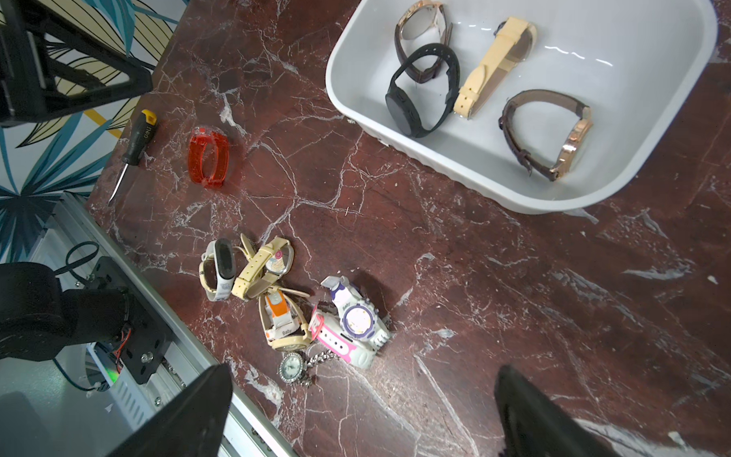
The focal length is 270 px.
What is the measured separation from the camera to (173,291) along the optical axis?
0.361 m

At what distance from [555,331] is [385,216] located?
0.165 m

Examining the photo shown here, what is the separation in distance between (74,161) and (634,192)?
0.809 meters

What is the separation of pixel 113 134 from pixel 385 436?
681 millimetres

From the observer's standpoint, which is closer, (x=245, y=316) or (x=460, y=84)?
(x=460, y=84)

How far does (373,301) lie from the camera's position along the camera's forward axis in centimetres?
26.9

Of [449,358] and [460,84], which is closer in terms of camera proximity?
[449,358]

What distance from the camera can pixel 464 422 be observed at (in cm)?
22.7

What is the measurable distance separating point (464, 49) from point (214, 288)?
1.183 ft

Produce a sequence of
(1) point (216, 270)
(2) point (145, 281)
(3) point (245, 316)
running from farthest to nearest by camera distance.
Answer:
(2) point (145, 281), (3) point (245, 316), (1) point (216, 270)

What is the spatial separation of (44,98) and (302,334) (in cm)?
24.0

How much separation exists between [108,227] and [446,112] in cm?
53.8

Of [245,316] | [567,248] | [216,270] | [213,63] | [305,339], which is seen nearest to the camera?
[567,248]

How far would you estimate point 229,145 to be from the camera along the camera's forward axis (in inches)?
14.67

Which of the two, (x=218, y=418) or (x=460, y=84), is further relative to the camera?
(x=460, y=84)

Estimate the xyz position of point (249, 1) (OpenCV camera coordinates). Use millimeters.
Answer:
(-180, -328, 412)

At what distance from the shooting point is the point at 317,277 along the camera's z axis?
293mm

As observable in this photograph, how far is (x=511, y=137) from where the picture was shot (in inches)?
9.26

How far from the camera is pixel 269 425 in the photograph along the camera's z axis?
0.283 meters

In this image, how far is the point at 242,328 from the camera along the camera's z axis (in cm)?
31.4

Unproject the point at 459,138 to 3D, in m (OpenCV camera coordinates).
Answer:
(0.090, -0.081, 0.265)

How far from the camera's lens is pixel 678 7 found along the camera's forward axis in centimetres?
17.5

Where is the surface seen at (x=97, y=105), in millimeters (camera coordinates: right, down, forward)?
(-188, -80, 183)
